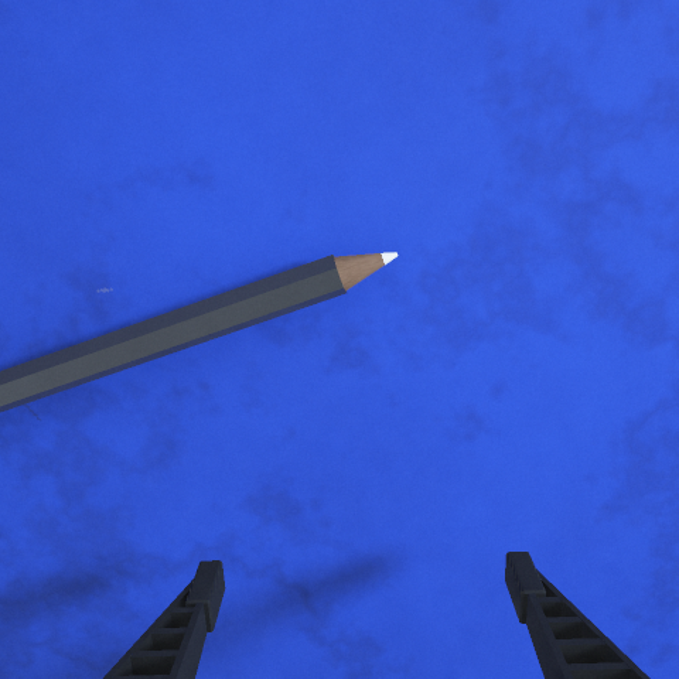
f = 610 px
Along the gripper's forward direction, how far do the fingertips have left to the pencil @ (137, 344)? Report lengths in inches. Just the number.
0.3
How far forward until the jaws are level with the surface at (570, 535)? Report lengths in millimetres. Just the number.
20
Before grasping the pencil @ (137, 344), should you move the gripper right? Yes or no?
No
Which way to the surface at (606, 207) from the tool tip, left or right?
right
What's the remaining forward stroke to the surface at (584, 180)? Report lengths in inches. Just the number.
0.7
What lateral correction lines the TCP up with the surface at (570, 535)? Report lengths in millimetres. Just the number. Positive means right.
+61
